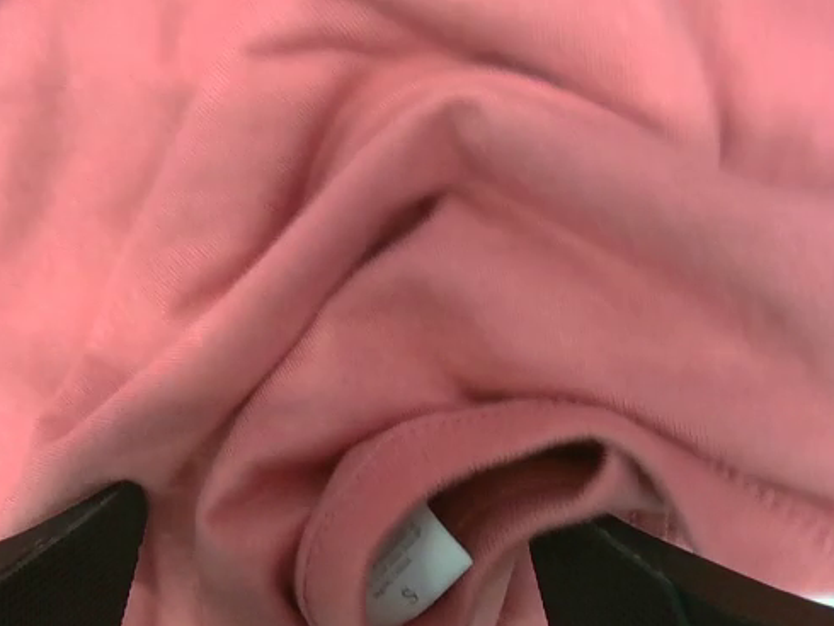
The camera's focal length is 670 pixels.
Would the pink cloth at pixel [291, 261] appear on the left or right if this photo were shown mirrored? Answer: Right
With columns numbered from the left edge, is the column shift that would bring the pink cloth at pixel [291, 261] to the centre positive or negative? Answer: Positive
